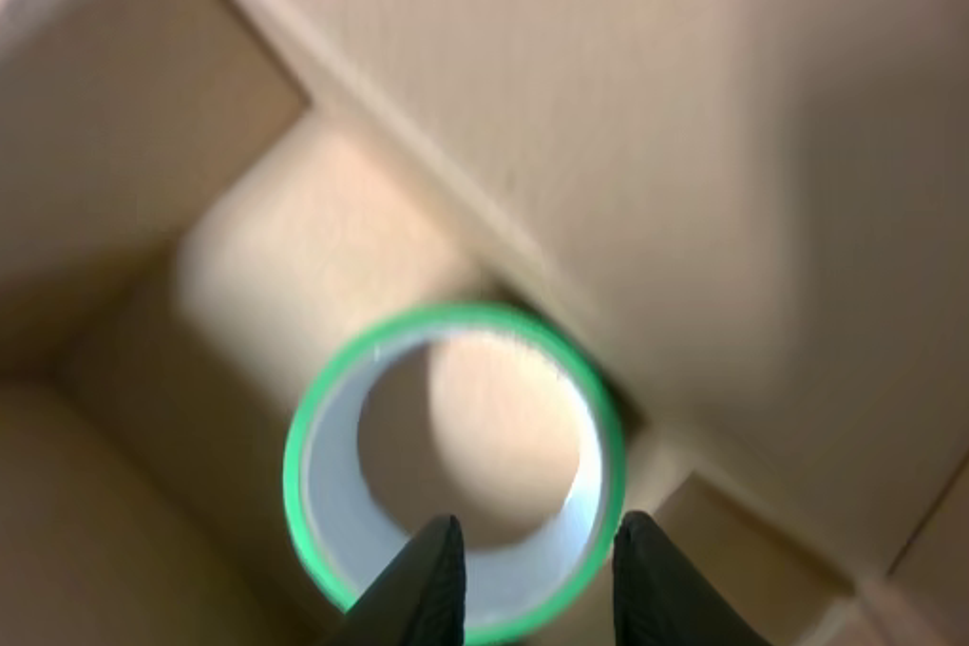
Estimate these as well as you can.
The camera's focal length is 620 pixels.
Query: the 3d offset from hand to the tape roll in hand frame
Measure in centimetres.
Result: 0.2 to the left, 6.7 down, 6.3 forward
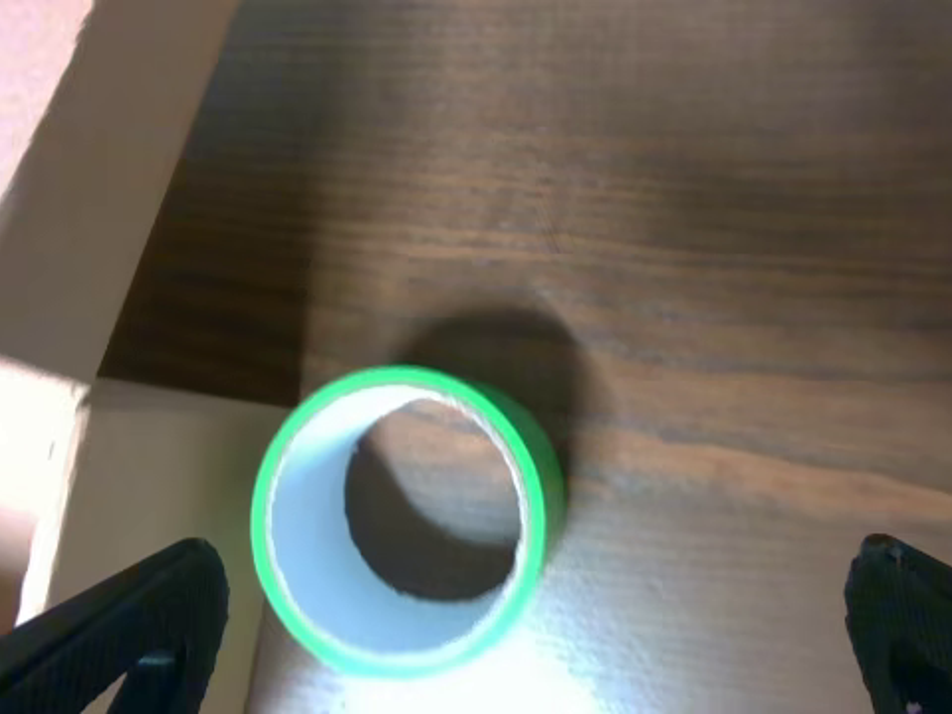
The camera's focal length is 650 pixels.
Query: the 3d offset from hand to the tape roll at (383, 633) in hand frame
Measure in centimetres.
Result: 4.6 to the left, 9.0 down, 7.3 forward
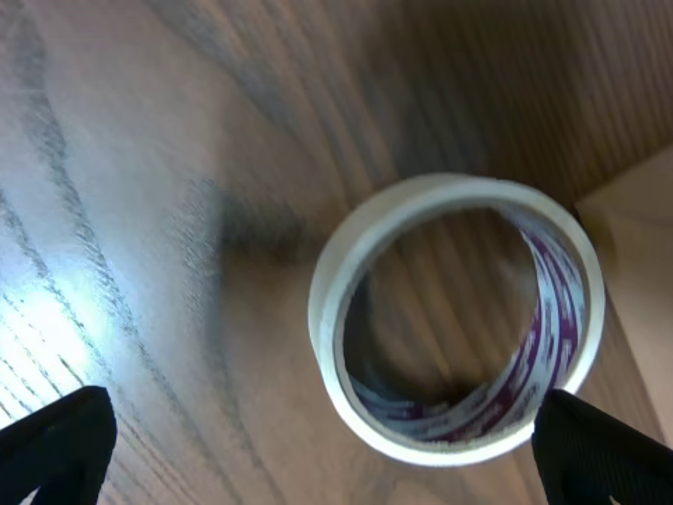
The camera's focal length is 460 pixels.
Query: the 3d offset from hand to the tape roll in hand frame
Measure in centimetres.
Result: 3.7 to the right, 4.5 down, 3.5 forward
